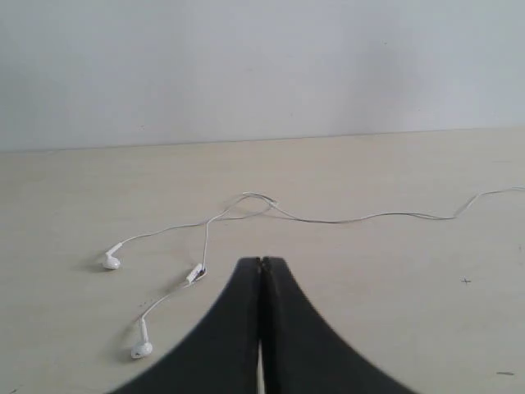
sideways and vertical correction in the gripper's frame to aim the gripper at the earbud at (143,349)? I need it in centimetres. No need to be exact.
Left: 10cm, down: 18cm
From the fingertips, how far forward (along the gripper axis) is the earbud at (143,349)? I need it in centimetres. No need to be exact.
About 16cm
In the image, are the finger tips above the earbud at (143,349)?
Yes
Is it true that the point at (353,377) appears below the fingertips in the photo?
Yes
